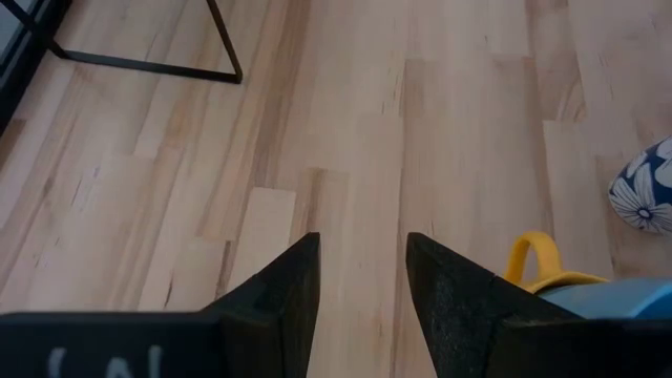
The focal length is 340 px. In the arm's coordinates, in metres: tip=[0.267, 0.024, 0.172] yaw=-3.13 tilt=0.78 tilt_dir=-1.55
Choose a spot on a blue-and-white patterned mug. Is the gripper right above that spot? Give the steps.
Blue-and-white patterned mug: at (641, 188)
Going straight down, the gripper lands at: (354, 311)
Error right in the picture ≈ 0.234 m
Error up in the picture ≈ 0.088 m
Picture right, in the arm's axes = (cos(yaw), sin(yaw)) = (cos(-3.13), sin(-3.13)) = (-1.000, -0.012)
Picture up, in the arm's axes = (-sin(yaw), cos(yaw)) = (0.012, -1.000)
Move = error right · picture right + error up · picture up = 0.234 · (-1.000, -0.012) + 0.088 · (0.012, -1.000) = (-0.233, -0.091) m
New position = tip + move = (0.267, 0.024) + (-0.233, -0.091) = (0.034, -0.067) m
Length of the move = √((-0.233)² + (-0.091)²) = 0.250 m
Lined up (within 0.02 m)? 0.250 ≥ 0.02, so no
